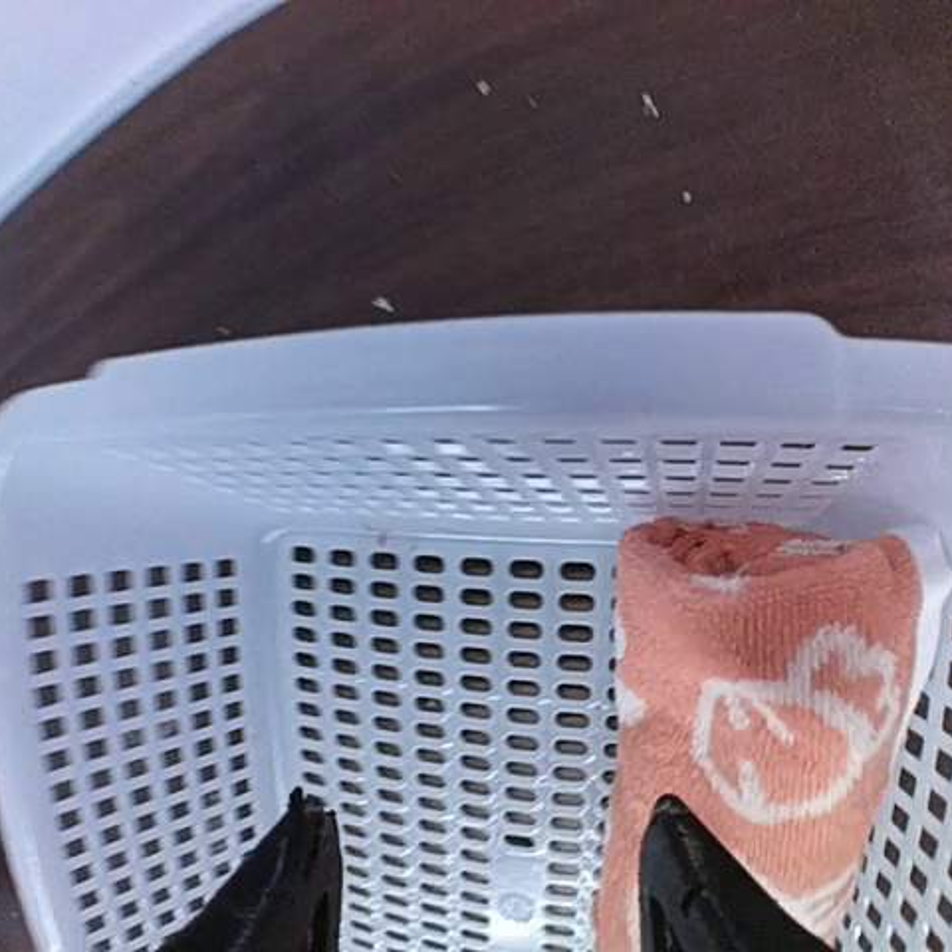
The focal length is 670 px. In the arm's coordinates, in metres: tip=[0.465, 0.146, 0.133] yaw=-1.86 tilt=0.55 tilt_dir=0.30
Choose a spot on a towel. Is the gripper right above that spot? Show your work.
Towel: pixel (776, 649)
Going straight down, the gripper lands at: (604, 660)
Error right in the picture ≈ 0.045 m
Error up in the picture ≈ 0.021 m
Picture right, in the arm's axes = (cos(yaw), sin(yaw)) = (cos(-1.86), sin(-1.86)) = (-0.285, -0.958)
Picture up, in the arm's axes = (-sin(yaw), cos(yaw)) = (0.958, -0.285)
Move = error right · picture right + error up · picture up = 0.045 · (-0.285, -0.958) + 0.021 · (0.958, -0.285) = (0.007, -0.049) m
Target = tip + move = (0.465, 0.146) + (0.007, -0.049) = (0.472, 0.097) m
Length of the move = √(0.007² + (-0.049)²) = 0.049 m
Lined up (within 0.02 m)? 0.049 ≥ 0.02, so no
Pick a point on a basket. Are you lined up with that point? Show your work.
Basket: pixel (270, 566)
Going straight down, the gripper lands at: (604, 660)
Error right in the picture ≈ -0.120 m
Error up in the picture ≈ 0.027 m
Picture right, in the arm's axes = (cos(yaw), sin(yaw)) = (cos(-1.86), sin(-1.86)) = (-0.285, -0.958)
Picture up, in the arm's axes = (-sin(yaw), cos(yaw)) = (0.958, -0.285)
Move = error right · picture right + error up · picture up = -0.120 · (-0.285, -0.958) + 0.027 · (0.958, -0.285) = (0.060, 0.107) m
Target = tip + move = (0.465, 0.146) + (0.060, 0.107) = (0.525, 0.253) m
Length of the move = √(0.060² + 0.107²) = 0.123 m
Lined up (within 0.02 m)? 0.123 ≥ 0.02, so no
